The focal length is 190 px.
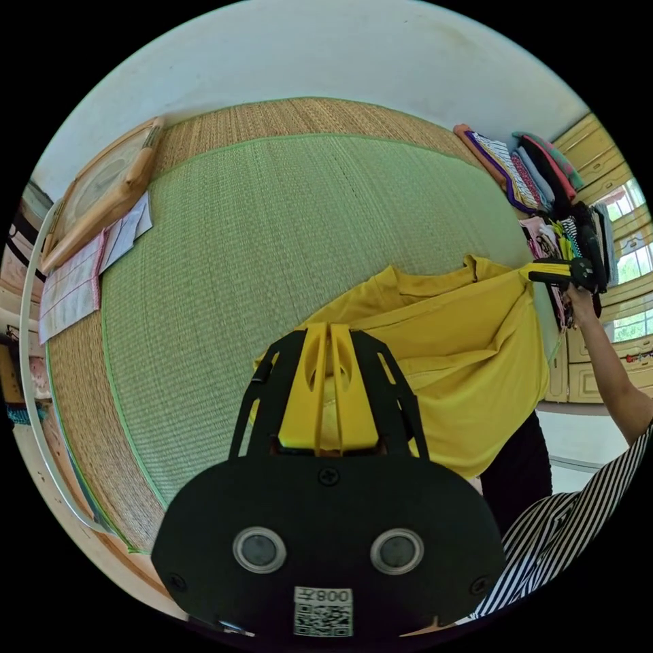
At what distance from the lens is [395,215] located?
0.30m

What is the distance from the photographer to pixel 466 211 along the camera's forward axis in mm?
364

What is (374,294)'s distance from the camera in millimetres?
262

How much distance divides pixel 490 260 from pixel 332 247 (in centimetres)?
41.5

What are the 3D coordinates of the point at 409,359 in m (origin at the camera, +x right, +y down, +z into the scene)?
(0.117, 0.040, 0.259)

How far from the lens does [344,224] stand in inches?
11.03

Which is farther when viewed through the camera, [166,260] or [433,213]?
[433,213]

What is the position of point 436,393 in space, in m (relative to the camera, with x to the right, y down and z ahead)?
(0.168, 0.096, 0.262)

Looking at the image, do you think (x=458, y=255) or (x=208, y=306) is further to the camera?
(x=458, y=255)

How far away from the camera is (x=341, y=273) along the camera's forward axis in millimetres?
269

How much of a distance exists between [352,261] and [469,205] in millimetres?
441

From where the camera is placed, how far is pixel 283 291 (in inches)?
9.81

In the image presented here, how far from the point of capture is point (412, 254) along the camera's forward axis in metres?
0.30

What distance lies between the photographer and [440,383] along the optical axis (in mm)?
266

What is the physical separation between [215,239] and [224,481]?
11.85 inches

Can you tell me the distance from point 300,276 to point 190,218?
0.22 meters

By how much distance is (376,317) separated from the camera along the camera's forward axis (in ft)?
0.83

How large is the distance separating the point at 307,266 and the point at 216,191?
0.22 meters

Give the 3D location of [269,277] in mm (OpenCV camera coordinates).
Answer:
(-81, -73, 248)

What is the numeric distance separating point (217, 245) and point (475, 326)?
460mm
